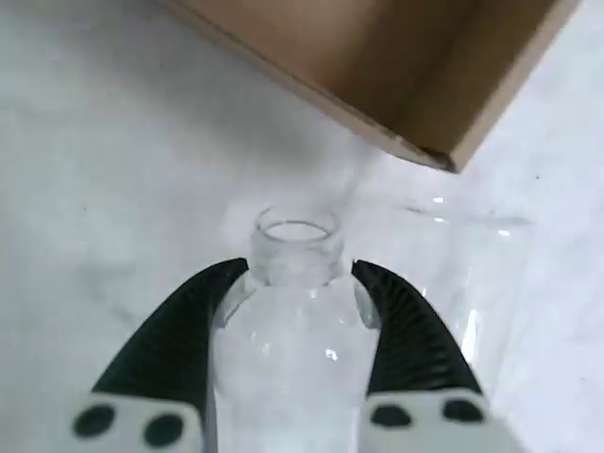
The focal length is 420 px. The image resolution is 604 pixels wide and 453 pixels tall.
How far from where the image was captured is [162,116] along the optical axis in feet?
0.45

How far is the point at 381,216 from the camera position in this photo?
0.15 m

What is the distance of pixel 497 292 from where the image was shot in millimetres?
156

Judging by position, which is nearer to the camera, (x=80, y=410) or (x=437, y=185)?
(x=80, y=410)

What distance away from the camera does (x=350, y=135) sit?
141 mm

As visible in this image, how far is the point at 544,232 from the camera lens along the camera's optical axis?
152 millimetres

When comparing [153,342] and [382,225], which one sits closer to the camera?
[153,342]

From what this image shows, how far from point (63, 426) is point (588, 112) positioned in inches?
6.74

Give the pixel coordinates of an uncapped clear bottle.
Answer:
[293,359]

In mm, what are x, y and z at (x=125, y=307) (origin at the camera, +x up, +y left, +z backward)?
(-28, 64, -148)

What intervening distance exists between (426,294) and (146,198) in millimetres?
103

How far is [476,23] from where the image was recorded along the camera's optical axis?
0.13 metres

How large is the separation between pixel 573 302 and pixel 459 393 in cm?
10.3

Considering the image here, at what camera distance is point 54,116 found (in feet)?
0.44

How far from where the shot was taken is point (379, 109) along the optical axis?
14.0cm

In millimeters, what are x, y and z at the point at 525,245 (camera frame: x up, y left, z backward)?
(-7, -77, -153)
